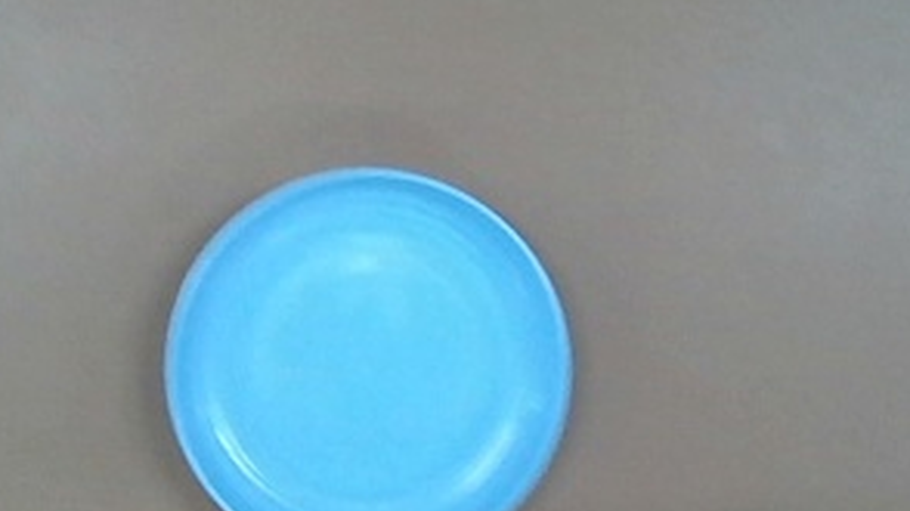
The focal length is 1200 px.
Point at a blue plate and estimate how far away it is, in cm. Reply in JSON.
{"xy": [372, 363], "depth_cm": 60.4}
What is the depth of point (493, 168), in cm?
61.5
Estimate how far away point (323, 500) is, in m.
0.605
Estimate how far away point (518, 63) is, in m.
0.614
